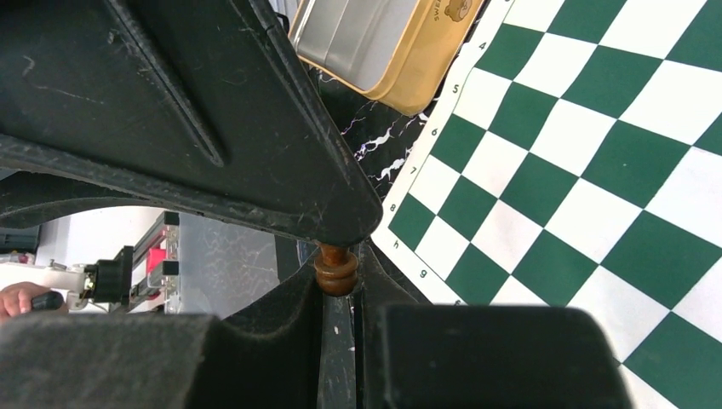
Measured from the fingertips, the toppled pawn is five centimetres away.
